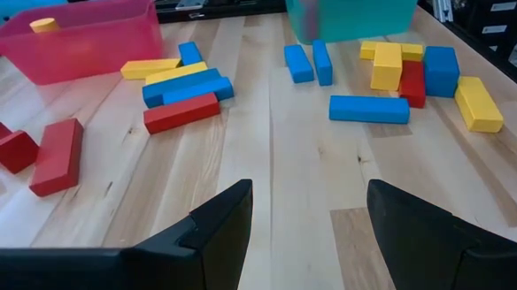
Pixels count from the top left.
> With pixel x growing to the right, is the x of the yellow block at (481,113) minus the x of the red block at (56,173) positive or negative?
Positive.
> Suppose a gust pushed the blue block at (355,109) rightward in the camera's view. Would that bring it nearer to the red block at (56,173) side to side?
No.
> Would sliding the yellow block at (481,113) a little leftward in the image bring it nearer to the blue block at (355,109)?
Yes.
